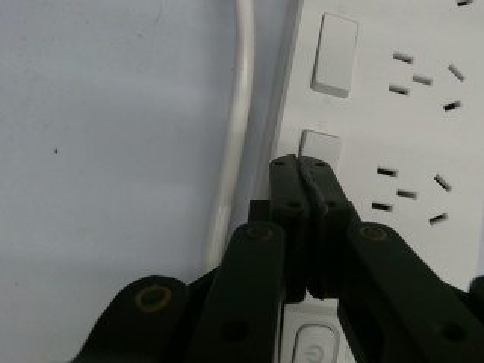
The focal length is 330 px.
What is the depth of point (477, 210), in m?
0.123
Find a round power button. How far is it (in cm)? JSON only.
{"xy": [309, 348], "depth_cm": 10.6}
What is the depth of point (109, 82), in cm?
12.5
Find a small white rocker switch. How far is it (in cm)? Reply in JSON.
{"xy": [319, 148], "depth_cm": 11.3}
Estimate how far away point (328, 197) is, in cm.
7.8
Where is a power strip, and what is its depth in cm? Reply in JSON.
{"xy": [398, 136], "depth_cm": 11.9}
